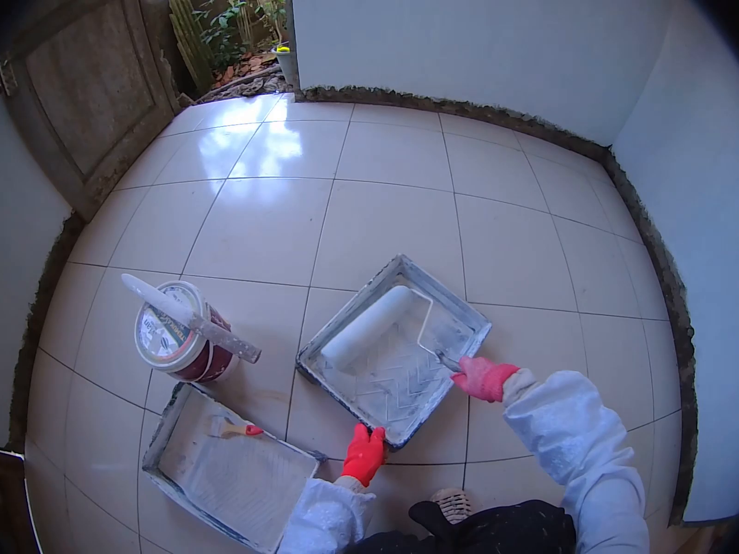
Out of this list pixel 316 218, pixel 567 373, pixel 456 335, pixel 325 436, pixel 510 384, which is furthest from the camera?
pixel 316 218

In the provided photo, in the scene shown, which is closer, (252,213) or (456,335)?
(456,335)

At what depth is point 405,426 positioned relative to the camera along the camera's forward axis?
51.6cm

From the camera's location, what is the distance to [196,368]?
447 mm

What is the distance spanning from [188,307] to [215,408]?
0.253 metres

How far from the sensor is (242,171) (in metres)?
2.530

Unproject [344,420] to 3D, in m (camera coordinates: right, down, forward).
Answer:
(-0.054, 0.309, 0.559)

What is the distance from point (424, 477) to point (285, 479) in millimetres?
291

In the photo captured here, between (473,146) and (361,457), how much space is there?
1.170m

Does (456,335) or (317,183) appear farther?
(317,183)

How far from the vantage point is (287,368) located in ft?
1.948

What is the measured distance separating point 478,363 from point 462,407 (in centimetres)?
20.4

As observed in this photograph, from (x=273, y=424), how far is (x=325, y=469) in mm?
149

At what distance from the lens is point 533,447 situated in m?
0.323

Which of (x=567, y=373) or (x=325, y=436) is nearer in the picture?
(x=567, y=373)

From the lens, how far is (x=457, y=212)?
856mm

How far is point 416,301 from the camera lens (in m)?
0.669

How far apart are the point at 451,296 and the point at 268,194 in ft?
2.107

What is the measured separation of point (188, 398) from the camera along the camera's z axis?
20.63 inches

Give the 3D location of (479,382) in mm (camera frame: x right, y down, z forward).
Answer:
(177, 167, 409)

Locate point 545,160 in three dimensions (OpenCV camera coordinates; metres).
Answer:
(0.847, -0.567, 1.101)

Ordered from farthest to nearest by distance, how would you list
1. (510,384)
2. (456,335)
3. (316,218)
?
1. (316,218)
2. (456,335)
3. (510,384)

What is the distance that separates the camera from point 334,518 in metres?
0.303
